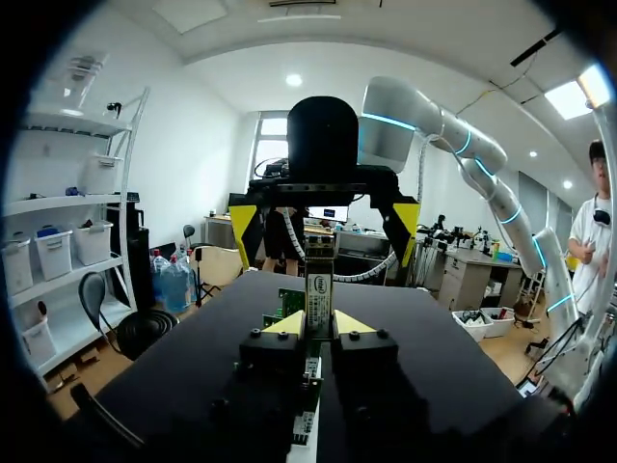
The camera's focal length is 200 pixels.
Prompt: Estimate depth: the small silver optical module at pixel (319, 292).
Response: ~0.12 m

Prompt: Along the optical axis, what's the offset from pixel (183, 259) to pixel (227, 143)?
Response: ~1.23 m

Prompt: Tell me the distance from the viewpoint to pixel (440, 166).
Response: ~2.66 m

